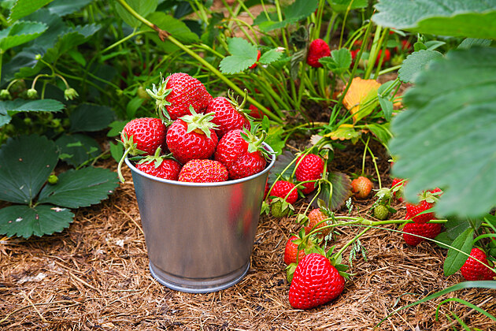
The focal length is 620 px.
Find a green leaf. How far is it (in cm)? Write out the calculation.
Location: (80, 187)
Edges: (38, 198), (116, 179)
Size in the image = √((116 − 38)² + (198 − 179)²) = 80 px
True size ≈ 7.4 cm
Distance from the camera = focal length × true size ÷ size in the image = 620 × 7.4 ÷ 80 = 57.4 cm
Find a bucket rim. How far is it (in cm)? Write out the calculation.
Location: (205, 184)
Edges: (132, 170), (272, 165)
Size in the image = √((272 − 132)² + (170 − 165)²) = 140 px
True size ≈ 10.1 cm
Distance from the camera = focal length × true size ÷ size in the image = 620 × 10.1 ÷ 140 = 44.7 cm
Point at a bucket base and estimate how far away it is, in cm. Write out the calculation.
Location: (198, 282)
Edges: (157, 280), (244, 276)
Size in the image = √((244 − 157)² + (280 − 276)²) = 87 px
True size ≈ 6.8 cm
Distance from the camera = focal length × true size ÷ size in the image = 620 × 6.8 ÷ 87 = 48.5 cm
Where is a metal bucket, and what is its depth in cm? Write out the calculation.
Location: (199, 229)
Edges: (146, 234), (257, 223)
Size in the image = √((257 − 146)² + (234 − 223)²) = 112 px
True size ≈ 8.3 cm
Distance from the camera = focal length × true size ÷ size in the image = 620 × 8.3 ÷ 112 = 45.9 cm
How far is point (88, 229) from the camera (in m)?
0.556
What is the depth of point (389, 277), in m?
0.461
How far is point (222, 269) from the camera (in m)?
0.476
